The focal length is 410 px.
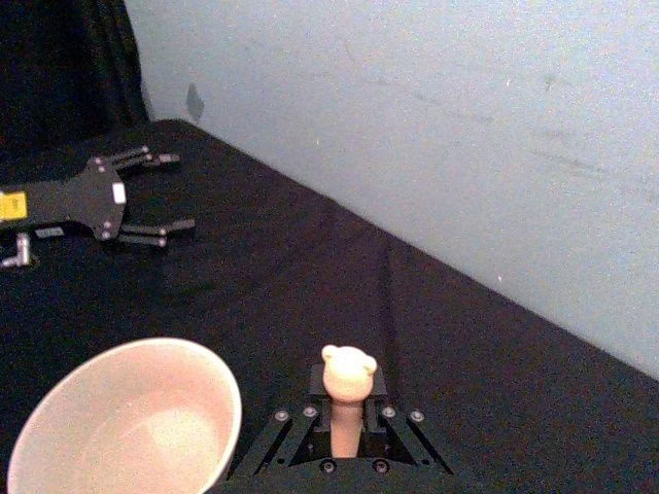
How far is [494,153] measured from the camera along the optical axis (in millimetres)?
383

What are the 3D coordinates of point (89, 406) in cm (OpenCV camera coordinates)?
(-16.7, 11.1, 28.1)

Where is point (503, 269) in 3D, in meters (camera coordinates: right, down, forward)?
(0.188, 0.024, 0.432)

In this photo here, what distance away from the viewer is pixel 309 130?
1.829 feet

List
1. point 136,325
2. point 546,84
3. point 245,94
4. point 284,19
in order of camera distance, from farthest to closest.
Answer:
point 245,94, point 284,19, point 136,325, point 546,84

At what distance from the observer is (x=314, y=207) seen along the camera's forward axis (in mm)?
562

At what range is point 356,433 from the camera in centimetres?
14.7

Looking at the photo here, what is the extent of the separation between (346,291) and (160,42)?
2.053 feet

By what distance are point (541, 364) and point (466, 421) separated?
98 millimetres

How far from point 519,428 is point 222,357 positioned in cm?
25.8

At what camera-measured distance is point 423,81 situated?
402 mm

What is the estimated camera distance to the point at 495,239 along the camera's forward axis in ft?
1.387

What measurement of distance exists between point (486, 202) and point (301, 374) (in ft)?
0.818

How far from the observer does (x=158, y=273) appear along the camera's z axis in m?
0.459

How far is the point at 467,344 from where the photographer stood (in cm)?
38.5

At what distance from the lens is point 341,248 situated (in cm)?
49.4

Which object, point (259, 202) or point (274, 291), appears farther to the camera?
point (259, 202)

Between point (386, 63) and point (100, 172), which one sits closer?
point (100, 172)

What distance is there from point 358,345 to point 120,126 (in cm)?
77.7

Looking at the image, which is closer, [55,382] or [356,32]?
[55,382]

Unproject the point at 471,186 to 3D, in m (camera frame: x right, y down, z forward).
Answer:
(0.148, -0.062, 0.417)

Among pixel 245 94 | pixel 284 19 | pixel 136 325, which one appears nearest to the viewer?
pixel 136 325

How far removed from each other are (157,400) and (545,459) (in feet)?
0.982
